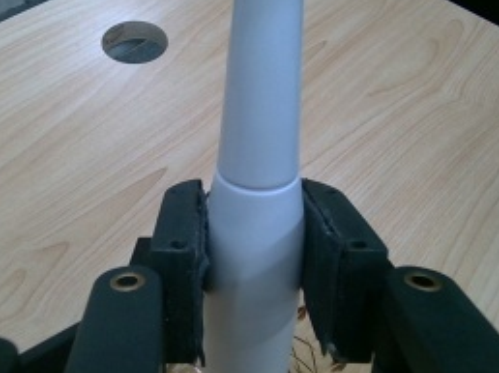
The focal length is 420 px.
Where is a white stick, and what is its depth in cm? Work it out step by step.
Position in the image: (256, 207)
Opposite edges: (212, 189), (301, 193)
Span in the image = √((301 - 212)² + (193 - 189)²) = 89 px
Physical span ≈ 1.9 cm
Distance = focal length × physical span / span in the image = 420 × 1.9 / 89 = 9.0 cm
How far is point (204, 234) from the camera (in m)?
0.091
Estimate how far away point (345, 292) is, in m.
0.076
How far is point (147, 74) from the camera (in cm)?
29.8
